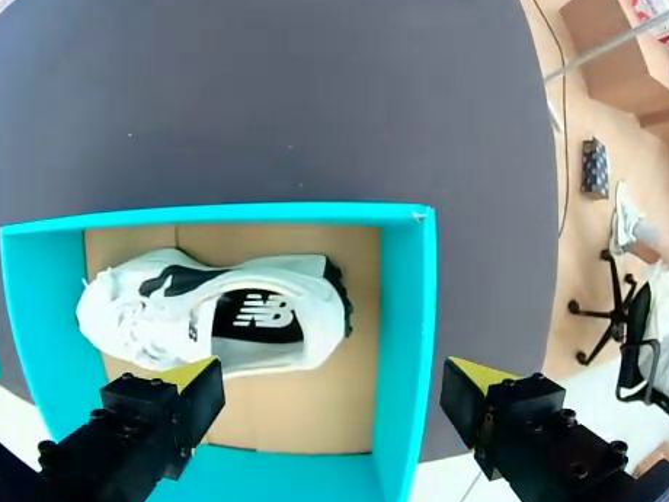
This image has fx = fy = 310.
(1) the depth at point (223, 35)?
Solution: approximately 0.278 m
(2) what depth is point (514, 259) at
Solution: approximately 0.316 m
(3) Estimate the distance between the camera and point (213, 230).
Solution: approximately 0.296 m
